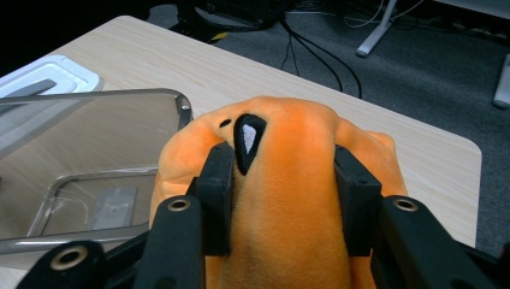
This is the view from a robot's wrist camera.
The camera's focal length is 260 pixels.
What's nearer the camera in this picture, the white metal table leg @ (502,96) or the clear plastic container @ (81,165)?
the clear plastic container
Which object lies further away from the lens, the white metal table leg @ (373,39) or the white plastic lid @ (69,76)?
the white metal table leg
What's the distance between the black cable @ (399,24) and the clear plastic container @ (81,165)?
211.9 centimetres
